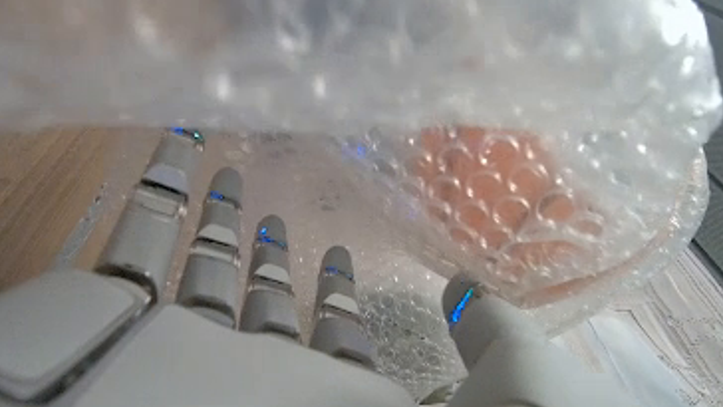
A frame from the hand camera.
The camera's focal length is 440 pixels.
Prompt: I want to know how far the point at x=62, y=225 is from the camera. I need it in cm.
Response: About 30.9 cm from the camera.

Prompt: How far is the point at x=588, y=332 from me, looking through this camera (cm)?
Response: Somewhere near 65.3 cm.

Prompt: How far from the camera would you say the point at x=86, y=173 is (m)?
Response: 0.345 m, roughly.

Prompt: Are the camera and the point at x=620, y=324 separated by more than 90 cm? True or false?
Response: False.

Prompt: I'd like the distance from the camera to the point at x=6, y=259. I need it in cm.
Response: Estimated at 24.7 cm.

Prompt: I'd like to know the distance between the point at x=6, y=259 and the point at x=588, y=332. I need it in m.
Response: Best guess: 0.683 m.

